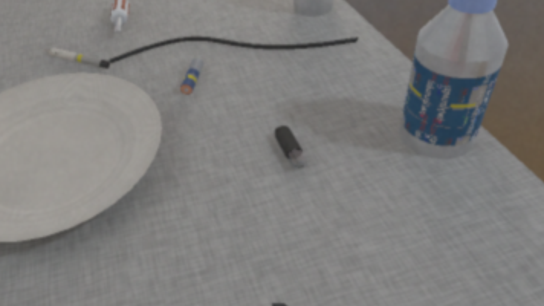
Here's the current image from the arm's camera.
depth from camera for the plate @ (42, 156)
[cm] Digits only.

44.7

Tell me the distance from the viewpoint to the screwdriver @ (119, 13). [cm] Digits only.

61.3

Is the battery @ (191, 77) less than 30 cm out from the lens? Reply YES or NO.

NO

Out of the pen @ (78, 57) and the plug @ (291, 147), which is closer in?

plug

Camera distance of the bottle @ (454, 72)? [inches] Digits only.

15.3

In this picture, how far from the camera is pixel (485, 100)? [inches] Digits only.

16.3

